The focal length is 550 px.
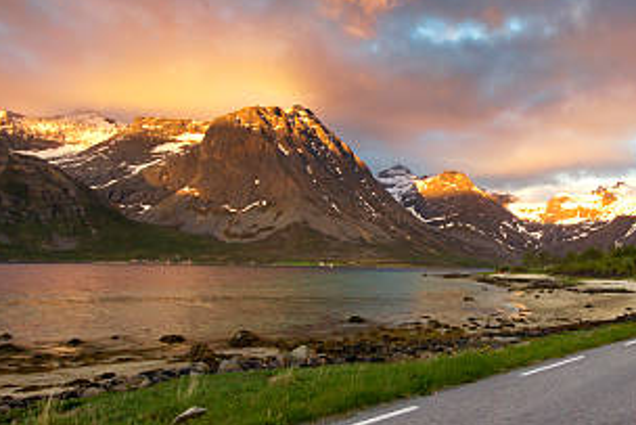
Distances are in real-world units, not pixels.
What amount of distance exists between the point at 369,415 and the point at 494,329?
33949 millimetres

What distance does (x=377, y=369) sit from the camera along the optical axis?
1521 centimetres

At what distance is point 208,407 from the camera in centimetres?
1252

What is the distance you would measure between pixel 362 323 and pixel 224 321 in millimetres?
12696

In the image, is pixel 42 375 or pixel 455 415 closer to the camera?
pixel 455 415

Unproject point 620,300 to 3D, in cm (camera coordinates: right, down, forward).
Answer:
(4133, 1233, 6873)

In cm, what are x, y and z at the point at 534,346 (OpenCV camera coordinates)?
(757, 470, 1811)

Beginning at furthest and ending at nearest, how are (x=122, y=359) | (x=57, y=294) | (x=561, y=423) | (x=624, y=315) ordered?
1. (x=57, y=294)
2. (x=624, y=315)
3. (x=122, y=359)
4. (x=561, y=423)

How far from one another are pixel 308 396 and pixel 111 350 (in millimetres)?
29042

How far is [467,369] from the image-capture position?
46.4 ft

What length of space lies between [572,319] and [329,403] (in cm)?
4346

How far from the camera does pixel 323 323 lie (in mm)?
52284

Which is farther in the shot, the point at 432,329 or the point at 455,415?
the point at 432,329

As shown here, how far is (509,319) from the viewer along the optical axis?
5108 centimetres

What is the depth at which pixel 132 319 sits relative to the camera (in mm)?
56574

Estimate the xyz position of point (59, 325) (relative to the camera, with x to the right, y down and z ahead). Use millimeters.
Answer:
(-20962, 9577, 53202)

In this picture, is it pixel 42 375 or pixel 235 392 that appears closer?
pixel 235 392

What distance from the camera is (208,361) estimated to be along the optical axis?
31269 millimetres

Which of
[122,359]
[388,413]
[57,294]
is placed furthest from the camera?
[57,294]

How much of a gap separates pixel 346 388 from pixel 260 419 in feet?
9.13

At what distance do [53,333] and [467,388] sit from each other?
139 feet

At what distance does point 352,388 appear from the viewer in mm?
12470

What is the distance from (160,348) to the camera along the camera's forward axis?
127 ft
